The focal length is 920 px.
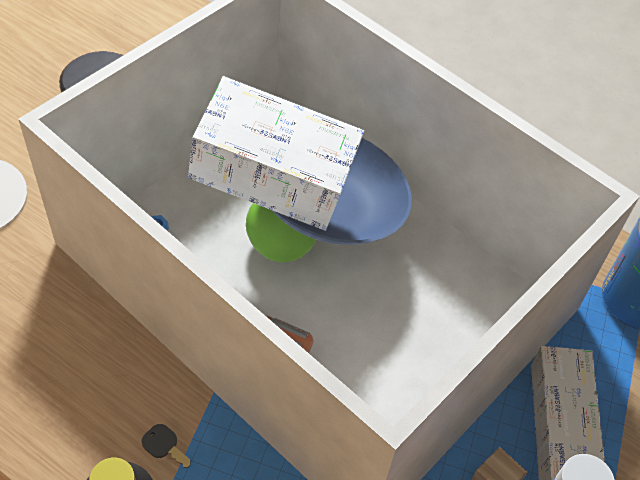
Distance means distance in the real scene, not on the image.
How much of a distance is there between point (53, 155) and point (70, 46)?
0.348 m

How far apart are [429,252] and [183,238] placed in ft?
0.781

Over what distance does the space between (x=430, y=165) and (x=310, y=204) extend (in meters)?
0.181

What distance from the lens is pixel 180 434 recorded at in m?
0.766

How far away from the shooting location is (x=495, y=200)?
2.750 feet

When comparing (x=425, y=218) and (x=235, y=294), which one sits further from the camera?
(x=425, y=218)

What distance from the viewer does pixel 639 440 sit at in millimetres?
788

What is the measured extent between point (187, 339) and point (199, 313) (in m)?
0.066

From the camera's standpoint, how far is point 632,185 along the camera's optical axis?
2.003 metres

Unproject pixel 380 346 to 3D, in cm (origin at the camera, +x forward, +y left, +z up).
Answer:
(82.3, -5.4, -9.6)

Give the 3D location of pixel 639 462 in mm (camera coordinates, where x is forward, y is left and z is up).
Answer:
(776, -271, -189)

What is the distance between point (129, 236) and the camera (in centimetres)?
71.1

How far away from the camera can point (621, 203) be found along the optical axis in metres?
0.721

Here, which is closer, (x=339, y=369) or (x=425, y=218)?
(x=339, y=369)

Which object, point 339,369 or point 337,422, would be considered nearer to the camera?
point 337,422

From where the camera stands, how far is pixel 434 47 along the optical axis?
87.69 inches

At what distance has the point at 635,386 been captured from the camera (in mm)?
819
